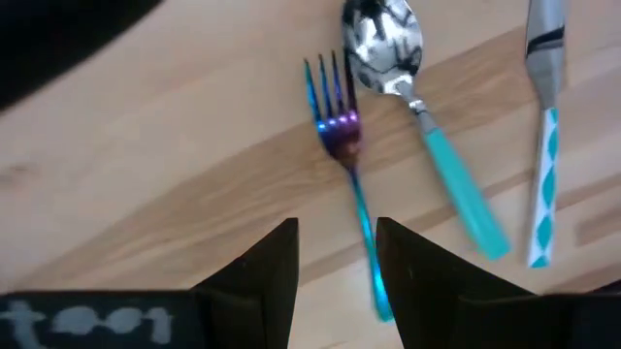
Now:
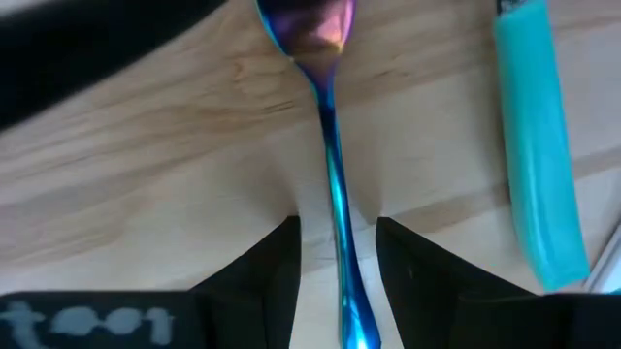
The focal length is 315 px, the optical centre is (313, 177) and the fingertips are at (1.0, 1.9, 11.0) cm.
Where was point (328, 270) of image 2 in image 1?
[360, 262]
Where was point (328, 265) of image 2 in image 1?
[359, 258]
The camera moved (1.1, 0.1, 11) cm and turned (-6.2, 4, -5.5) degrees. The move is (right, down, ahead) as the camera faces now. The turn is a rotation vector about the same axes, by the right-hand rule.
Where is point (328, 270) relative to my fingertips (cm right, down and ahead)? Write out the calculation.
Match in image 1: (360, 262)
Lens distortion: small
Without the rotation = (360, 262) rotated by (6.2, -4, 5.5) degrees = (330, 229)
Parallax in y = 229 - 270 = -41 px
Pixels from centre = 229 - 177 = 52 px
Depth = (focal length * move down - pixels from centre * move ahead) / parallax = (315 * 0.1 - 52 * 11) / (-41) = (31.5 - 572) / (-41) = -540.5 / (-41) = 13.2 cm
Right of the camera = (x - centre x) * depth / focal length = (328 - 313) * 13.2 / 315 = 0.6 cm
Down from the camera = (y - centre y) * depth / focal length = (270 - 177) * 13.2 / 315 = 3.9 cm
Offset = (right, down, depth) - fingertips = (0.6, 3.9, 13.2) - (1.0, 1.9, 11.0) = (-0.4, 2.0, 2.2) cm
Would closing now pinch that exact spot? no
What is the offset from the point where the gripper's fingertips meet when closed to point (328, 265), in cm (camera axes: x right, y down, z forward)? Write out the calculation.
Match in image 1: (359, 258)
Lens distortion: small
Without the rotation = (359, 258) rotated by (6.2, -4, 5.5) degrees = (330, 225)
Parallax in y = 225 - 265 = -40 px
Pixels from centre = 225 - 177 = 48 px
Depth = (focal length * move down - pixels from centre * move ahead) / parallax = (315 * 0.1 - 48 * 11) / (-40) = (31.5 - 528) / (-40) = -496.5 / (-40) = 12.4 cm
Right of the camera = (x - centre x) * depth / focal length = (328 - 313) * 12.4 / 315 = 0.6 cm
Down from the camera = (y - centre y) * depth / focal length = (265 - 177) * 12.4 / 315 = 3.5 cm
Offset = (right, down, depth) - fingertips = (0.6, 3.5, 12.4) - (1.0, 1.9, 11.0) = (-0.4, 1.6, 1.4) cm
Would closing now pinch that exact spot? no
